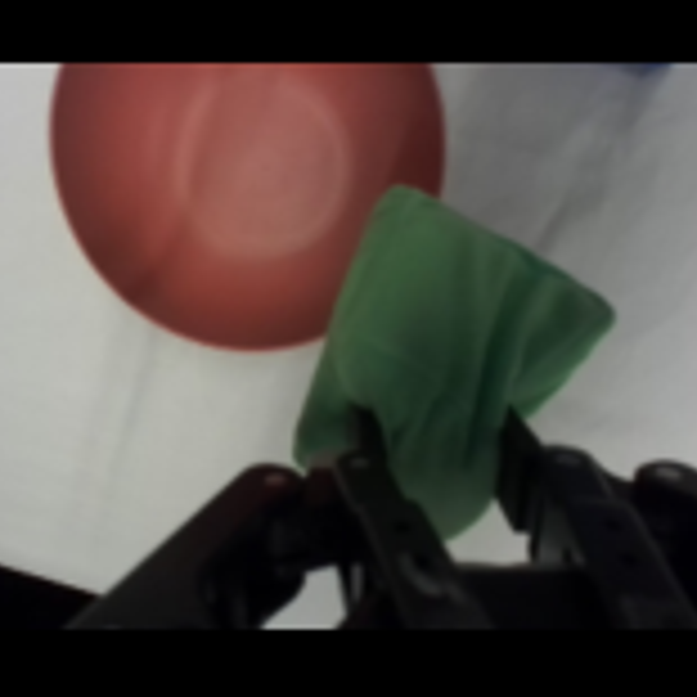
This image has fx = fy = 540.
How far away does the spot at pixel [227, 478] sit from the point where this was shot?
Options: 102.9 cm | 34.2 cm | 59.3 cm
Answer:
34.2 cm
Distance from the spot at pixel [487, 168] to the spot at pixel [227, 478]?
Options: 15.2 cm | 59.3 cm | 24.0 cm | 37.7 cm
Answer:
24.0 cm
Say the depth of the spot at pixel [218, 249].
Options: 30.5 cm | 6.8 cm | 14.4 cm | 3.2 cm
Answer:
30.5 cm
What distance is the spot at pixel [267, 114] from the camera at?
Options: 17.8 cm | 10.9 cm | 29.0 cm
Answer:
29.0 cm
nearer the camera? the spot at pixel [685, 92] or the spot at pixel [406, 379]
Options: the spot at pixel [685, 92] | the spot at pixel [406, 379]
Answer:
the spot at pixel [406, 379]
